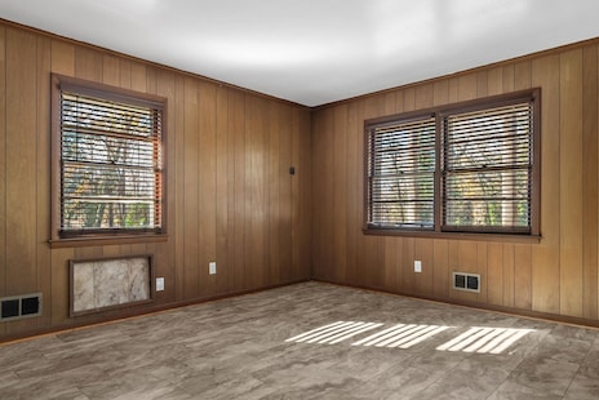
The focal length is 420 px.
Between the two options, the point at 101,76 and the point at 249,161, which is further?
the point at 249,161

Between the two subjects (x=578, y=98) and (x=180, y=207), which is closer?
(x=578, y=98)

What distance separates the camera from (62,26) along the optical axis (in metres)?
3.45

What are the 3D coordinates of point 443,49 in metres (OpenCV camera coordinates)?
(1.28, -1.33, 3.80)

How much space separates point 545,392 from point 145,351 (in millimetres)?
2579

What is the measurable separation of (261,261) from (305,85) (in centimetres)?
217

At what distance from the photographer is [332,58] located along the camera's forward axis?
13.4 ft

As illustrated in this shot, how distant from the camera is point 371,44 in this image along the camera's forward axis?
373cm

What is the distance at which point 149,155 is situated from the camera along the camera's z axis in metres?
4.23

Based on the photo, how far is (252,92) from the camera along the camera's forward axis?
5.15m

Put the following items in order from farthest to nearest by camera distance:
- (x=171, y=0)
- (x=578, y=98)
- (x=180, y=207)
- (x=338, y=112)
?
(x=338, y=112), (x=180, y=207), (x=578, y=98), (x=171, y=0)

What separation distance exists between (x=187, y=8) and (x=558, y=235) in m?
3.61

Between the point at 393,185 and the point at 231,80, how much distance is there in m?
2.20

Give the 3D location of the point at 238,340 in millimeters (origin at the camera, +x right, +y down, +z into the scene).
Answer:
(-477, 1094, 3255)

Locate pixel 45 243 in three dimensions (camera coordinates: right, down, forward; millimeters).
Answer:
(-2084, 360, 3512)

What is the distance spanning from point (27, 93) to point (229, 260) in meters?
2.50

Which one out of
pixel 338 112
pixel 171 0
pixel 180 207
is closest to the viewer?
pixel 171 0

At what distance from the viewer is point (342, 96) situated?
5.36 metres

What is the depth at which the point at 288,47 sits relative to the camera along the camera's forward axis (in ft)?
12.6

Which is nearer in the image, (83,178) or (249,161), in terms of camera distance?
(83,178)

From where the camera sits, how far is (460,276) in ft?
14.3

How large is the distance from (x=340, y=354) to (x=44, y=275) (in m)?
2.49

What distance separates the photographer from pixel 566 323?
11.9 feet
